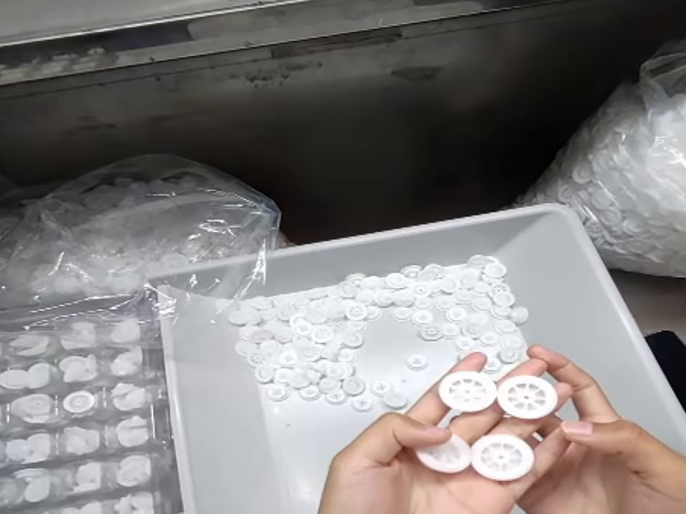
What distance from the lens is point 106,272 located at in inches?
21.55

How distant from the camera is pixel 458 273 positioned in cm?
60.2

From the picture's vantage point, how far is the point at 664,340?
49.8 centimetres

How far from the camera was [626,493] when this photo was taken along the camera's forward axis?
0.179 metres

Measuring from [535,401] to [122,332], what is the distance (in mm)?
458

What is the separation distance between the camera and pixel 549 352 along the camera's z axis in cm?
23.9

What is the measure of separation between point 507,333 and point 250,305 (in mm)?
318

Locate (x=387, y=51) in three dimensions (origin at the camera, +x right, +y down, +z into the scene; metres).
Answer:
(0.043, -0.242, 0.510)

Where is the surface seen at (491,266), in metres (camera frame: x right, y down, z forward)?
(0.185, 0.016, 0.605)

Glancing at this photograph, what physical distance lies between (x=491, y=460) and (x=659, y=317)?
1.609ft

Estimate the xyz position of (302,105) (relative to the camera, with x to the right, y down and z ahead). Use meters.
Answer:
(-0.039, -0.199, 0.566)

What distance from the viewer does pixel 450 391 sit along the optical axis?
22.4 centimetres

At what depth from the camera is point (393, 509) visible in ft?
0.552

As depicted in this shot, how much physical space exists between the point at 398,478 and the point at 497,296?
1.440 feet

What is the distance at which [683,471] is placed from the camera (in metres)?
0.163

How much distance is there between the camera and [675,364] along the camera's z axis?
0.485 m
